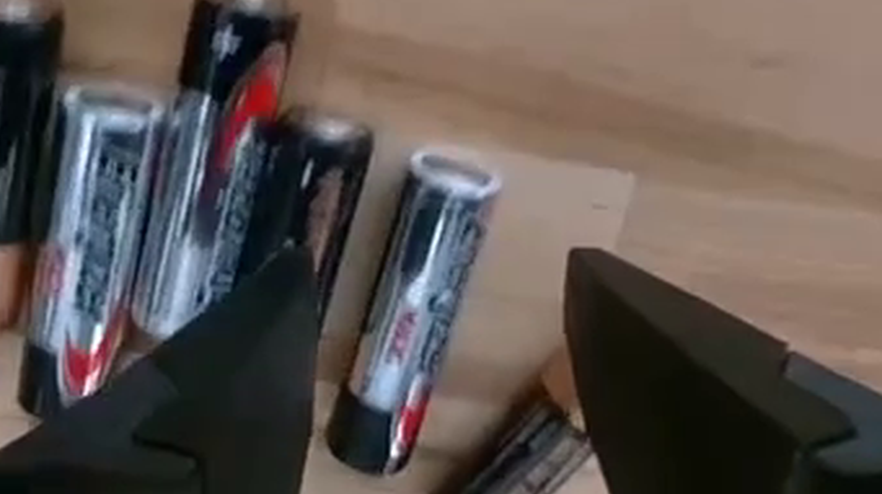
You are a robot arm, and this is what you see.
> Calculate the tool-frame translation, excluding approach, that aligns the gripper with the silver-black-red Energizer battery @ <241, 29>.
It's 2.8 cm left and 3.0 cm up in the gripper's frame.
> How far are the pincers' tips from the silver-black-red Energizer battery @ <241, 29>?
approx 4.3 cm
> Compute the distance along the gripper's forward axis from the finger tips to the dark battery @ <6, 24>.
That'd be 1.1 cm.
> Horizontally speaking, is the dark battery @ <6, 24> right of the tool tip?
No.
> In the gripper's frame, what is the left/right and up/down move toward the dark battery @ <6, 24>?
Aligning the claw with the dark battery @ <6, 24> in gripper coordinates takes 5.8 cm left and 3.2 cm up.
